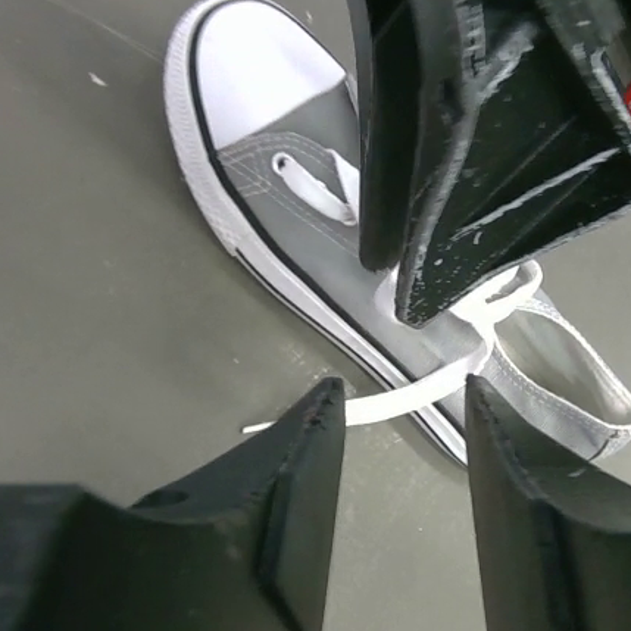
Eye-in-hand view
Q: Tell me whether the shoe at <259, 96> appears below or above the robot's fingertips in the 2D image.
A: Above
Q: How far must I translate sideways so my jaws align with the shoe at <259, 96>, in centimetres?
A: Left by 5.7cm
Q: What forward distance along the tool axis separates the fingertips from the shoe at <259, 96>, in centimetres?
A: Around 12.7cm
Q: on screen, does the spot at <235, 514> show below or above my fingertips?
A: Below
